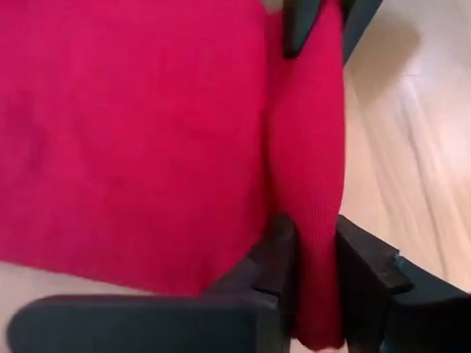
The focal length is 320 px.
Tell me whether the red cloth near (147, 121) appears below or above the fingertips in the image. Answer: above
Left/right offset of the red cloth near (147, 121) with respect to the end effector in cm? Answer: left: 6.3 centimetres
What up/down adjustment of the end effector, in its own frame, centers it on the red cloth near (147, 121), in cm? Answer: up: 3.5 centimetres
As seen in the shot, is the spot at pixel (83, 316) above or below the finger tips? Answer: below
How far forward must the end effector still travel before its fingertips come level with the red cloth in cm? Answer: 2.7 centimetres
